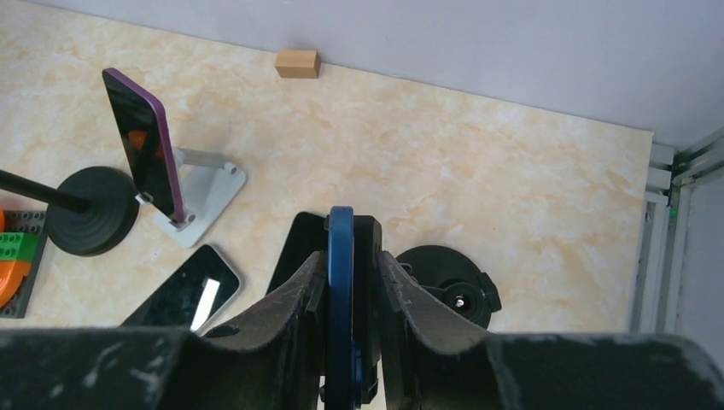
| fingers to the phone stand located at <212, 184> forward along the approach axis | 22.3 cm |
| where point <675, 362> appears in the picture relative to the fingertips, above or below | below |
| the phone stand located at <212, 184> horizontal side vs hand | left |
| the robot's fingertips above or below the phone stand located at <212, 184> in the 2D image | below |
